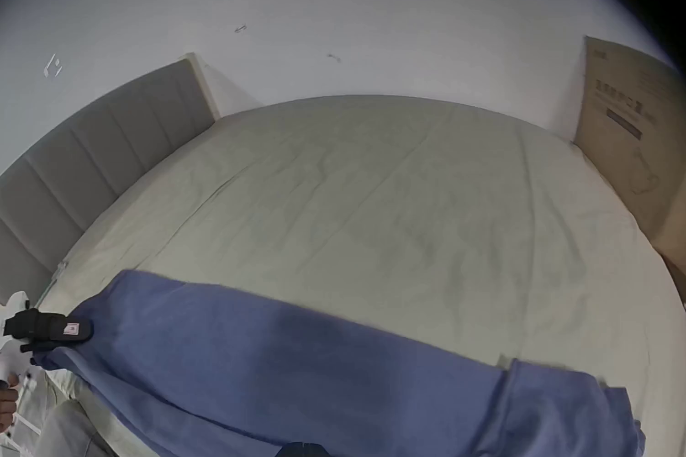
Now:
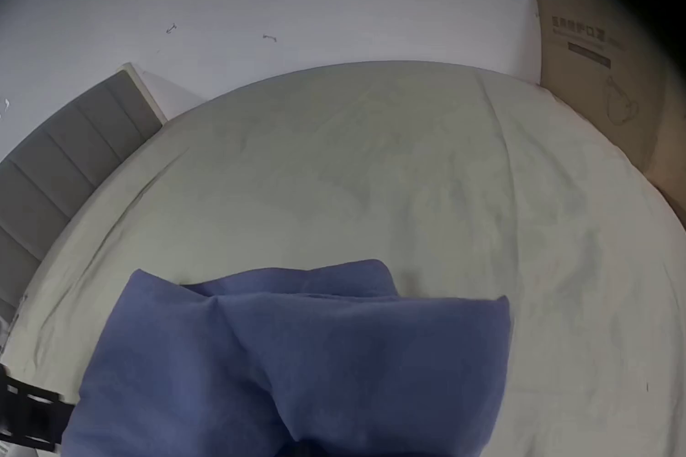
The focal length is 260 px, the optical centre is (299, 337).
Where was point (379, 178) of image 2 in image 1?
[441, 237]
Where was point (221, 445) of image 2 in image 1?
[339, 410]
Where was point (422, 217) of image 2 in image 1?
[469, 274]
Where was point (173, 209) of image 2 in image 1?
[264, 220]
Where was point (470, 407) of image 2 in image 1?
[489, 396]
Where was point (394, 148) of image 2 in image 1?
[451, 210]
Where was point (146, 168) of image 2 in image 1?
[212, 166]
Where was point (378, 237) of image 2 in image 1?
[440, 285]
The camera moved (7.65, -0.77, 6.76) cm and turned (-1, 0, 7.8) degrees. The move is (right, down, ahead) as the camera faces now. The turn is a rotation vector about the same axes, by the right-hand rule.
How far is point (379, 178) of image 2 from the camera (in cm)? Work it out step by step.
Same point in image 1: (441, 237)
Lens distortion: too large to triangulate
Estimated depth ≈ 17.9 cm
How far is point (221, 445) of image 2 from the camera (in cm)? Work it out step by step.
Same point in image 1: (339, 410)
Lens distortion: too large to triangulate
Estimated depth ≈ 12.0 cm
